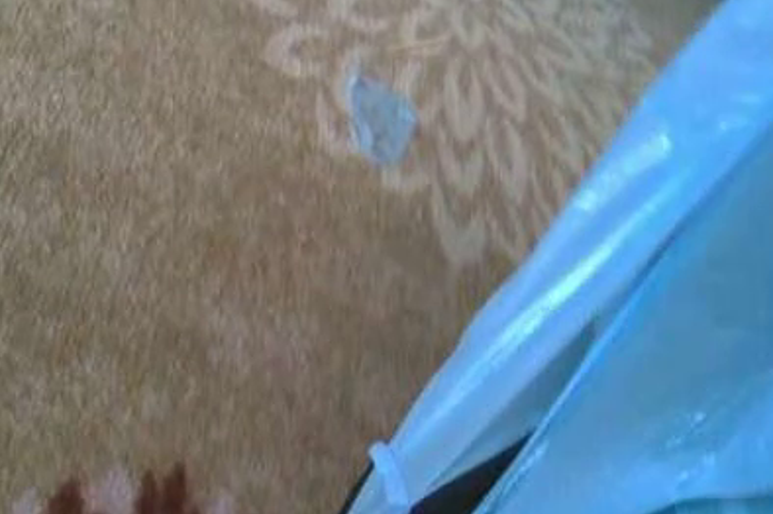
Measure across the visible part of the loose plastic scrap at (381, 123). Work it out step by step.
True size ~ 4.9 cm
Endpoints: (346, 106), (411, 138)
Apparent size = sqrt((411 - 346)**2 + (138 - 106)**2) = 72 px
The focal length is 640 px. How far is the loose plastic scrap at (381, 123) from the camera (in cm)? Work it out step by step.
Depth = focal length * true size / apparent size = 640 * 4.9 / 72 = 43.6 cm
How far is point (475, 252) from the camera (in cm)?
43.1
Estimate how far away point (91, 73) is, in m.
0.36
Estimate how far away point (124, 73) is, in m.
0.37
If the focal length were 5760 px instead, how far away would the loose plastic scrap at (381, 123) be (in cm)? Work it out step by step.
Depth = focal length * true size / apparent size = 5760 * 4.9 / 72 = 392.0 cm
